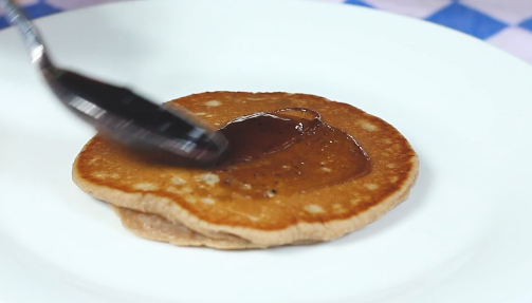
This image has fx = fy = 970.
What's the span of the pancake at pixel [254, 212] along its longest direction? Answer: Estimated 110 millimetres.
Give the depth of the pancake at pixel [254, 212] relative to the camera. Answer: It's about 311 millimetres away.
